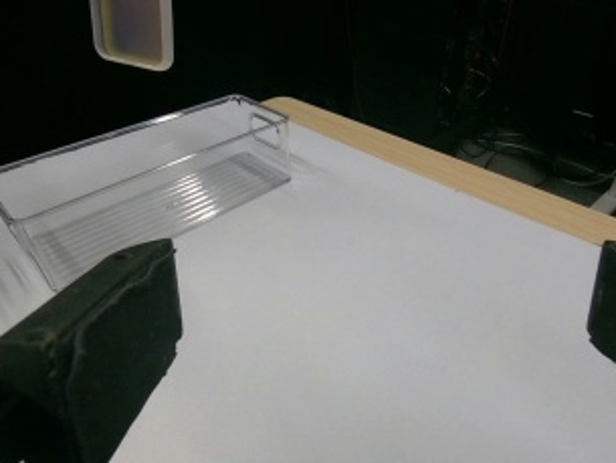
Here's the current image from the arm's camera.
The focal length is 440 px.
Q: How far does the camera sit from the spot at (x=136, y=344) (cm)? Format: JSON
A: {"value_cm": 7.4}
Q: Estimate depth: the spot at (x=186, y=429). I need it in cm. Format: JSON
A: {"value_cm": 26.7}
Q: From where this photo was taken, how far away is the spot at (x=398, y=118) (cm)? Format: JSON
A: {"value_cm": 166.9}
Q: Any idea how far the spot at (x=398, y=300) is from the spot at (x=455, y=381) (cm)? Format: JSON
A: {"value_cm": 7.8}
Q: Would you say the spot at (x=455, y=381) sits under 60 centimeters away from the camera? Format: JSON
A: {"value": true}
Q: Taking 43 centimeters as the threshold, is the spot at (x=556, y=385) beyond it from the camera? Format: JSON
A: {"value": false}
